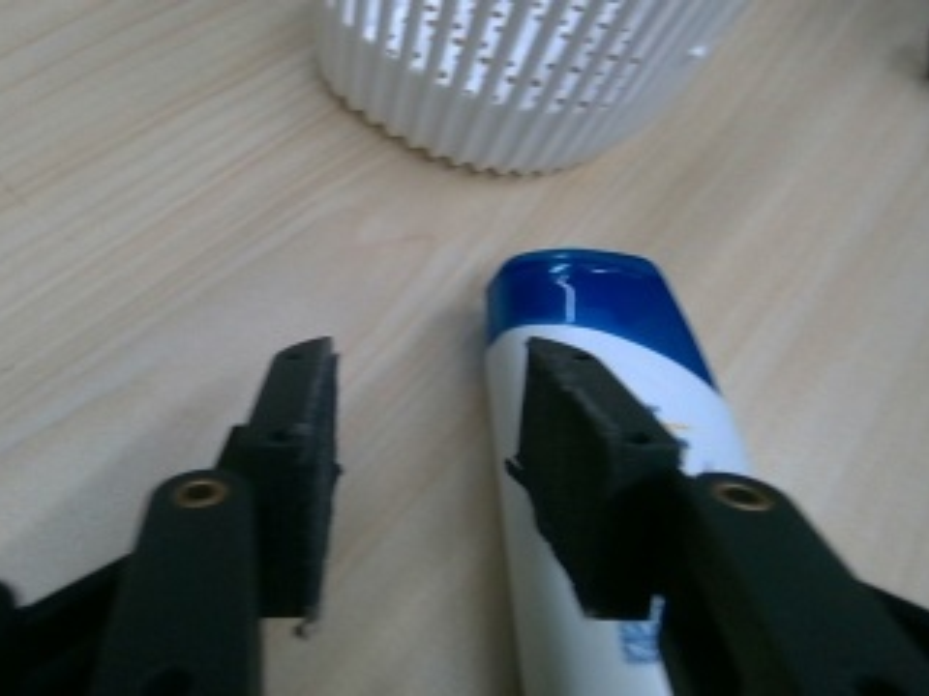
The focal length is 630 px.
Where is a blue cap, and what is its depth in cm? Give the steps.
Pixel: (599, 291)
Endpoints: (489, 284), (686, 322)
Span in pixels = √((686 - 489)² + (322 - 284)²) = 201 px
Physical span ≈ 4.8 cm
Depth = focal length · physical span / span in pixels = 630 · 4.8 / 201 = 15.0 cm
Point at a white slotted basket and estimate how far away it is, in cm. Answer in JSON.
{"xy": [512, 82], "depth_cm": 16.3}
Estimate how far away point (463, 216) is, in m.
0.19
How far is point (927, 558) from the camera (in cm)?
16.9
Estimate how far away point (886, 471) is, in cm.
17.8
